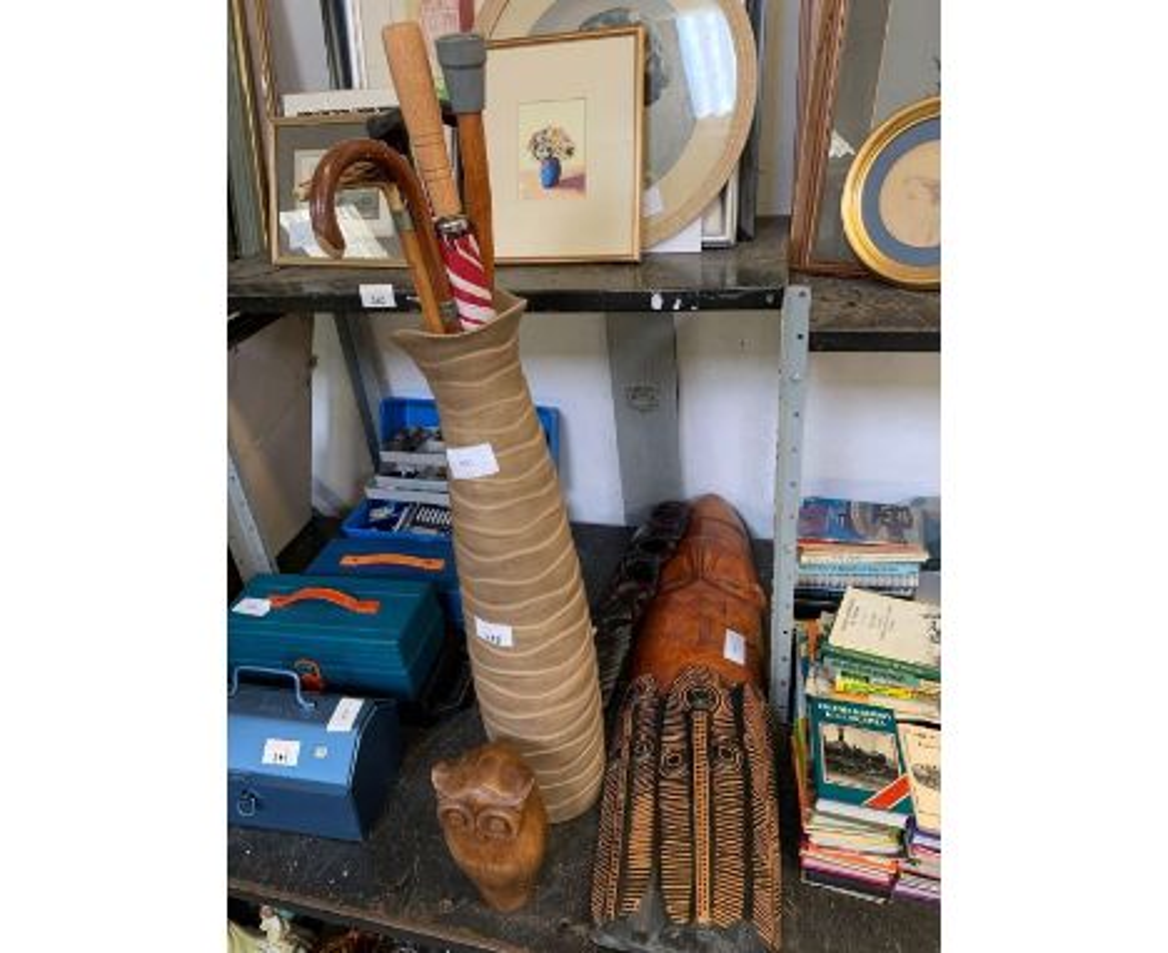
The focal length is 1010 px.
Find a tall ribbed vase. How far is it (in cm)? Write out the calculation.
Pixel: (517, 562)
Endpoints: (467, 333), (572, 817)
Size in the image = sqrt((572 - 467)**2 + (817 - 333)**2) = 495 px
Real size ~ 54.6 cm
Depth = focal length * real size / size in the image = 1010 * 54.6 / 495 = 111.4 cm
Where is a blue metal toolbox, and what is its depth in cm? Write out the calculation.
Pixel: (340, 632)
Endpoints: (228, 619), (442, 639)
Size in the image = sqrt((442 - 228)**2 + (639 - 619)**2) = 215 px
Real size ~ 29.6 cm
Depth = focal length * real size / size in the image = 1010 * 29.6 / 215 = 139.1 cm
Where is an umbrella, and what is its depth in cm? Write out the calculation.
Pixel: (438, 173)
Endpoints: (398, 23), (480, 325)
Size in the image = sqrt((480 - 398)**2 + (325 - 23)**2) = 313 px
Real size ~ 28.9 cm
Depth = focal length * real size / size in the image = 1010 * 28.9 / 313 = 93.3 cm
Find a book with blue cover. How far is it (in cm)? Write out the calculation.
Pixel: (859, 762)
Endpoints: (827, 699), (894, 827)
Size in the image = sqrt((894 - 827)**2 + (827 - 699)**2) = 144 px
Real size ~ 17.3 cm
Depth = focal length * real size / size in the image = 1010 * 17.3 / 144 = 121.3 cm
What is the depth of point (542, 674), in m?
1.153
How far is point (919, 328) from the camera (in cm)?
107.5
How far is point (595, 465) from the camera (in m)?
1.858
